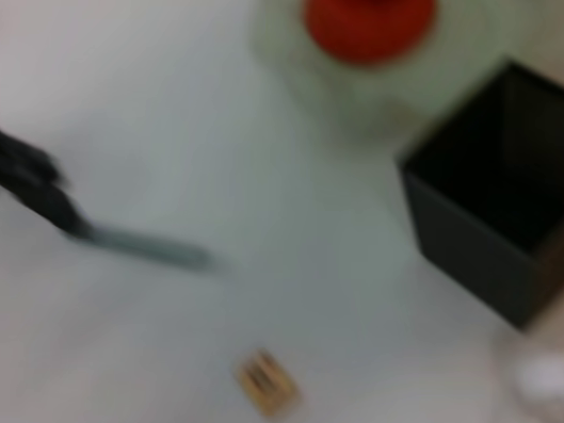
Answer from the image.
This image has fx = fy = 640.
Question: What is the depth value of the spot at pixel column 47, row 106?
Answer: Roughly 0.554 meters from the viewpoint.

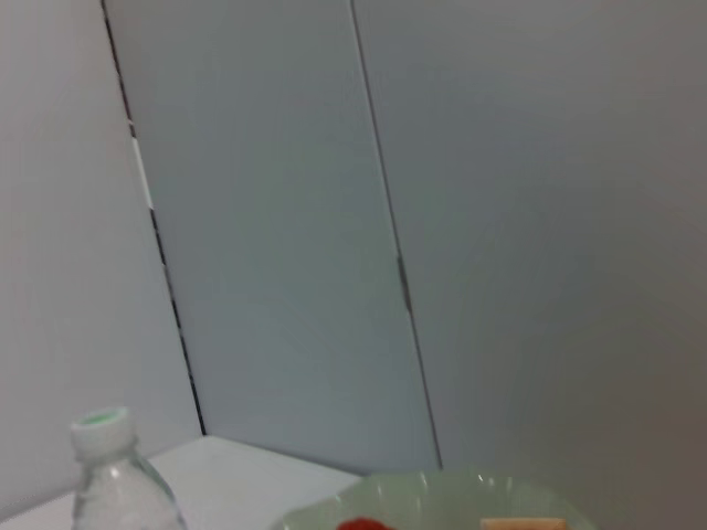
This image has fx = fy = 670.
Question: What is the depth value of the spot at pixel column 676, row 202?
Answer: Roughly 0.382 meters from the viewpoint.

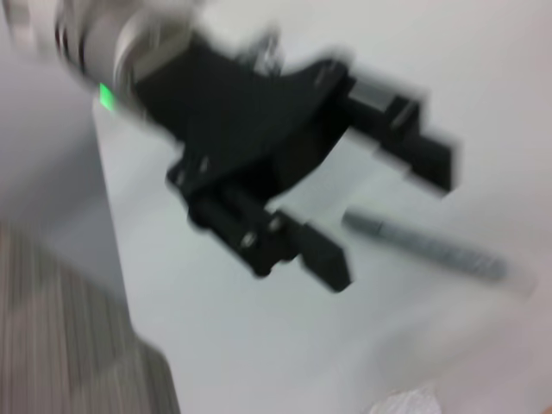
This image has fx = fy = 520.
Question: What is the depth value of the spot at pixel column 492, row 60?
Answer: Roughly 0.390 meters from the viewpoint.

